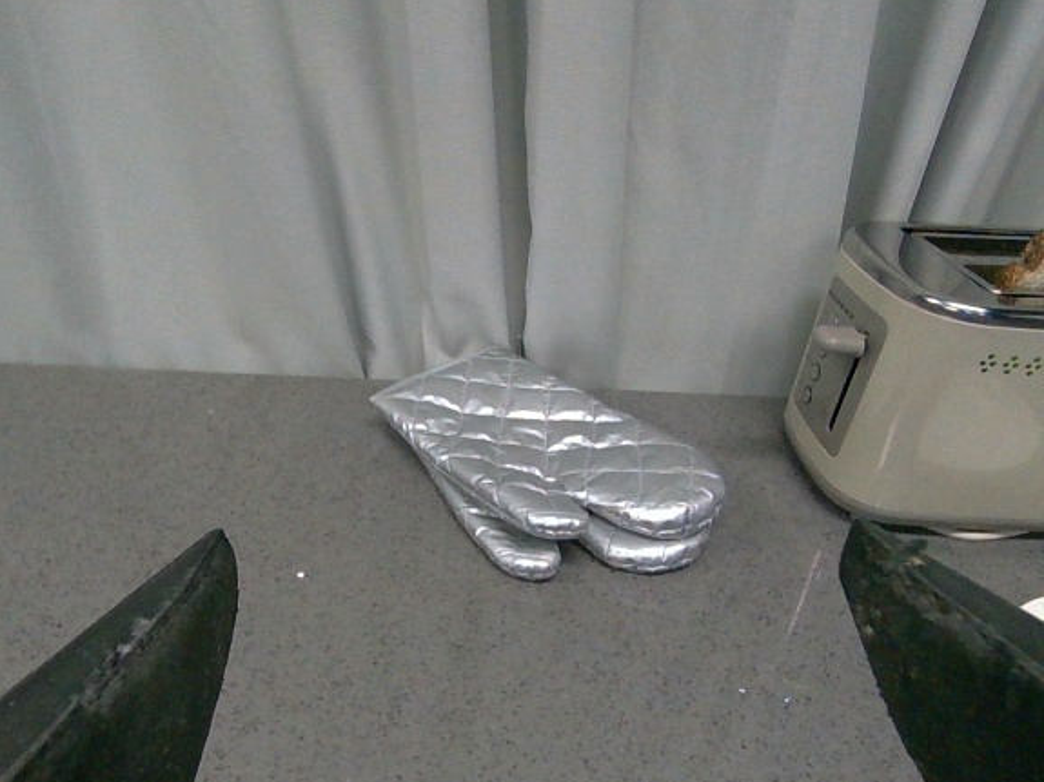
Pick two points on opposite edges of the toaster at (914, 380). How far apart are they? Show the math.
Physical size ≈ 22.4 cm
Endpoints: (914, 227), (914, 523)
Size in the image = 523 − 227 = 296 px
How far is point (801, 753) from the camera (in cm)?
38.8
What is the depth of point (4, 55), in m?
0.57
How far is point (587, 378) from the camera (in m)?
0.70
